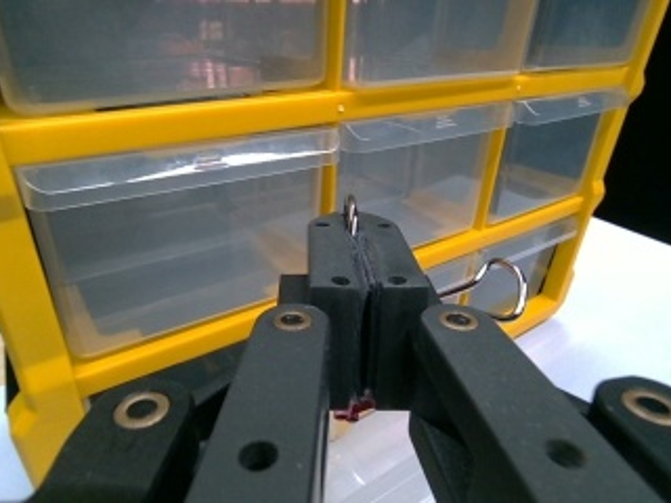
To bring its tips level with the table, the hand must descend 7.4 inches.
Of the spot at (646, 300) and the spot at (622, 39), the spot at (646, 300) is lower.
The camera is 9.8 inches above the table.
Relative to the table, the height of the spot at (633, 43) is 9.1 inches.
